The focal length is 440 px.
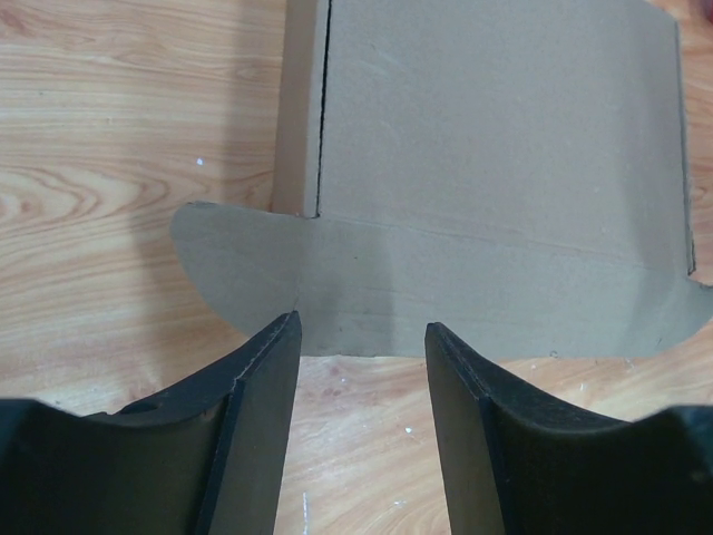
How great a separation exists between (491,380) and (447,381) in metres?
0.02

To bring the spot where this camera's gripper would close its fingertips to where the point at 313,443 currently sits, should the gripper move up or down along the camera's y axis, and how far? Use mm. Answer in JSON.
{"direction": "down", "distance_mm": 71}

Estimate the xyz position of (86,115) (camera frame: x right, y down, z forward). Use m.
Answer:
(-0.125, -0.070, 0.194)

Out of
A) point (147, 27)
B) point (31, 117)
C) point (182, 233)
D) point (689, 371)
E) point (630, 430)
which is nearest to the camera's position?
point (630, 430)

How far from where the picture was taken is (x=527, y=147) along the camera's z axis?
0.22 metres

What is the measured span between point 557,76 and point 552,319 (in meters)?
0.13

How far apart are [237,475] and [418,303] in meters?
0.12

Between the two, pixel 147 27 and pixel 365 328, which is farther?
pixel 147 27

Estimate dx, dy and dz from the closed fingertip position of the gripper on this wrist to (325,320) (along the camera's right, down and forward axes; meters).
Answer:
(-0.014, 0.001, 0.026)

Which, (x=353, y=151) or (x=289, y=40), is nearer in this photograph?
(x=353, y=151)

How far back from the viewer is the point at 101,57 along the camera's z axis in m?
0.20

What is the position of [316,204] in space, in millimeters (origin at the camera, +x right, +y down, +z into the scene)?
(-18, -26, 171)

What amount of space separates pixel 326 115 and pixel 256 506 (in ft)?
0.46

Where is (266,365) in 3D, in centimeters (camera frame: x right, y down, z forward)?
(-2.2, 2.2, 10.1)

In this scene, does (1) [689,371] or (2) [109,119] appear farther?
(1) [689,371]

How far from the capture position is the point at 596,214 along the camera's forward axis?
24.2 centimetres

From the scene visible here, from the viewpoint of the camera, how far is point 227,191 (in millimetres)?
218

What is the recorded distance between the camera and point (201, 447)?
62 mm

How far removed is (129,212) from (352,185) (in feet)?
0.34

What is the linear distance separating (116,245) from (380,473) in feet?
0.59

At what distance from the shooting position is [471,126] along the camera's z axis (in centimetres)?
20.7

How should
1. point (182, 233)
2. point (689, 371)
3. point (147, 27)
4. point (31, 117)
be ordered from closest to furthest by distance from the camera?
point (182, 233), point (31, 117), point (147, 27), point (689, 371)

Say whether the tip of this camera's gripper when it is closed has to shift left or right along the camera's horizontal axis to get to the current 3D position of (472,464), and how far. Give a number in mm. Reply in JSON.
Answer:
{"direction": "right", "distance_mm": 22}

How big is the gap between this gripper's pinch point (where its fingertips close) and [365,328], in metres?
0.03

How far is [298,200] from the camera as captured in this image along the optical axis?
0.579ft

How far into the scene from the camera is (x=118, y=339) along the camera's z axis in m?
0.19

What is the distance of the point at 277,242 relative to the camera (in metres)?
0.17
